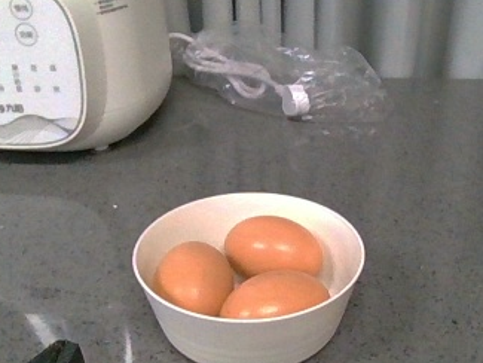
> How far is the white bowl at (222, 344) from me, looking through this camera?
The depth is 274 mm.
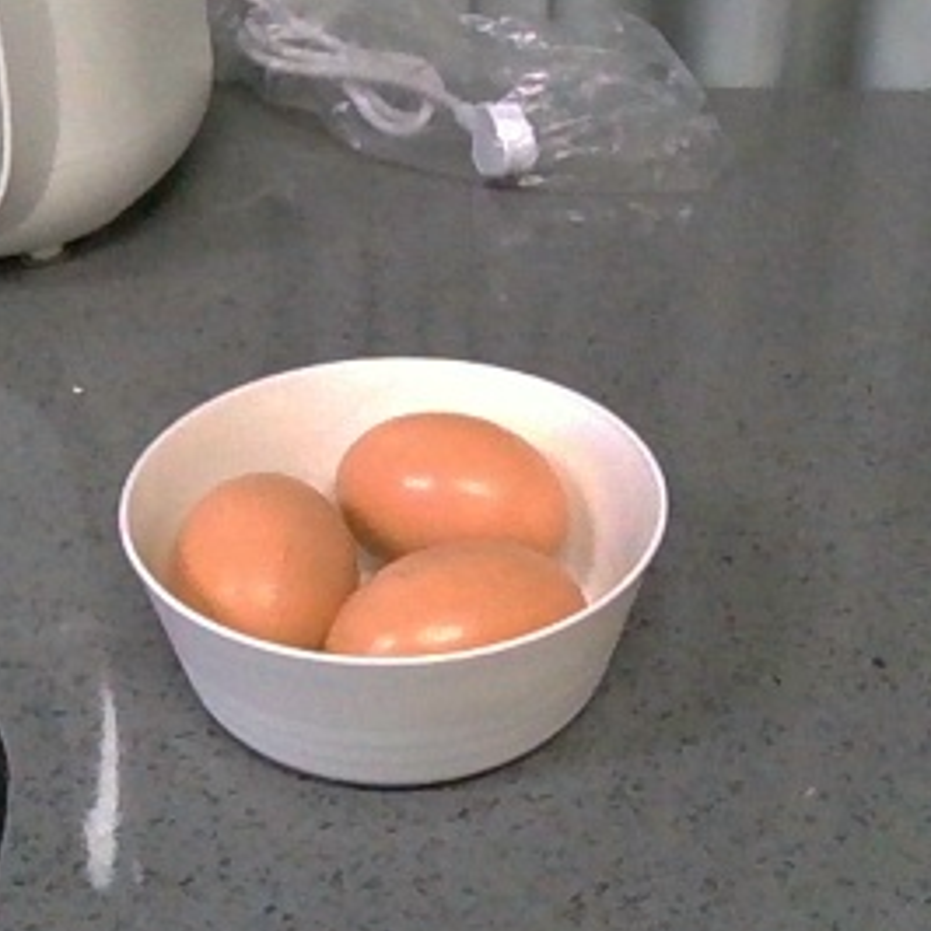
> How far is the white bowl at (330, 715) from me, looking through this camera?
The depth is 270 mm.
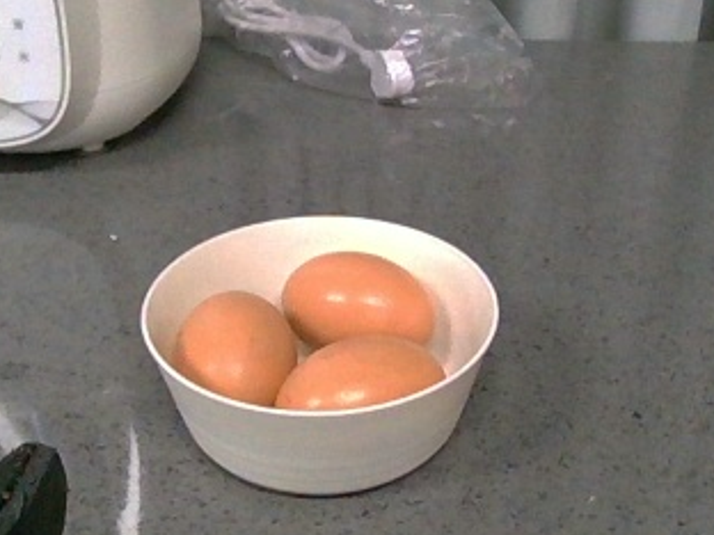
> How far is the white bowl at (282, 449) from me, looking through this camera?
The depth is 273 mm.
